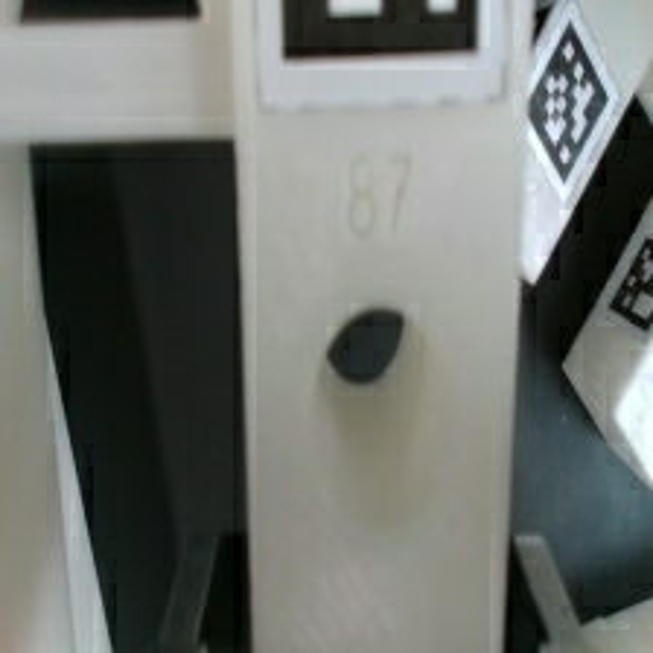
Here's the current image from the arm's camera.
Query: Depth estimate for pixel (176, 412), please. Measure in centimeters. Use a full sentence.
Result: From where the picture was taken, pixel (176, 412) is about 18.0cm away.
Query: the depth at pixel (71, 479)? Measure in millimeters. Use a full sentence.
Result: From the lens, pixel (71, 479) is about 181mm away.
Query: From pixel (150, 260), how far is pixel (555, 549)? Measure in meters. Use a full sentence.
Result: Pixel (555, 549) lies at a distance from pixel (150, 260) of about 0.177m.
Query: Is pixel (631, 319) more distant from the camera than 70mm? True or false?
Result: true
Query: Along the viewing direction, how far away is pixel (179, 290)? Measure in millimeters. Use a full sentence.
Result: The camera is separated from pixel (179, 290) by 175mm.
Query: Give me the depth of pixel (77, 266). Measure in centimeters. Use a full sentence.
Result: The camera is separated from pixel (77, 266) by 17.2cm.
